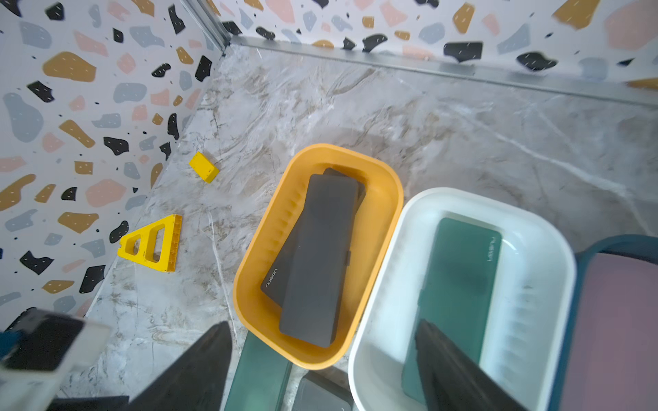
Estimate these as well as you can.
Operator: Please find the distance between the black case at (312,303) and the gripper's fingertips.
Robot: 19.8 centimetres
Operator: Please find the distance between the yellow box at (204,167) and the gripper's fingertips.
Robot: 43.1 centimetres
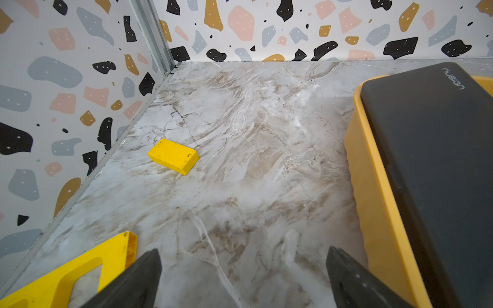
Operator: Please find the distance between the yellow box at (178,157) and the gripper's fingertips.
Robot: 15.9 centimetres
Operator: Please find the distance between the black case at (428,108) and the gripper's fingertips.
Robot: 17.1 centimetres
